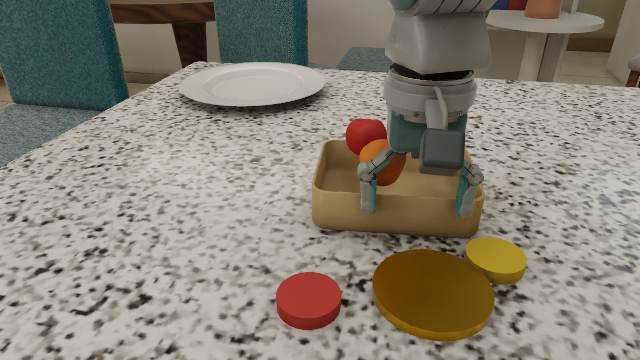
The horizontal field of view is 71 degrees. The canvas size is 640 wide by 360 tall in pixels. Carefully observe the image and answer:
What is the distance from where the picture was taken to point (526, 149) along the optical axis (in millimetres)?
595

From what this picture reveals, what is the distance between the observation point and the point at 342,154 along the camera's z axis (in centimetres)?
52.2

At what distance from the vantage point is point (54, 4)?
4.383 ft

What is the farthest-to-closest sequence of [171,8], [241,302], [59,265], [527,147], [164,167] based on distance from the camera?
[171,8] → [527,147] → [164,167] → [59,265] → [241,302]

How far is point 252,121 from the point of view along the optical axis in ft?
2.25

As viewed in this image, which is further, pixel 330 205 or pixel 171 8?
pixel 171 8

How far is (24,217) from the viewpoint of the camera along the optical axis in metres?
0.46

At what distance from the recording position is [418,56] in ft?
0.98

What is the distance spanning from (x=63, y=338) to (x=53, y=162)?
0.32 meters

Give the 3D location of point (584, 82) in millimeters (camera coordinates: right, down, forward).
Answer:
(1997, -736, 3385)

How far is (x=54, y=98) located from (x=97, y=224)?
1289mm

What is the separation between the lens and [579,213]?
46.1 cm

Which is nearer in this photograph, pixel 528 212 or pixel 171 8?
pixel 528 212

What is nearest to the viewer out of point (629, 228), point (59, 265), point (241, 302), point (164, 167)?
point (241, 302)

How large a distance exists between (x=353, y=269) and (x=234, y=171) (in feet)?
0.73

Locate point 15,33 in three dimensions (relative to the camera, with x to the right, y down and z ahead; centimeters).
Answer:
(-96.2, -46.3, 141.6)

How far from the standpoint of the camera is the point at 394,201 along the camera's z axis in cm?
40.9

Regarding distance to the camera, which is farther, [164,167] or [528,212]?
[164,167]

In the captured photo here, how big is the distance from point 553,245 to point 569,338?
114 mm

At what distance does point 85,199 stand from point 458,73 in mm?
405

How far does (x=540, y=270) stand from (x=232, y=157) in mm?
374

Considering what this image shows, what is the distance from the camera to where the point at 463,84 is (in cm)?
31.7

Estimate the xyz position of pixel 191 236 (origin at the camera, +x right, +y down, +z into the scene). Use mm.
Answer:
(-123, 54, 429)
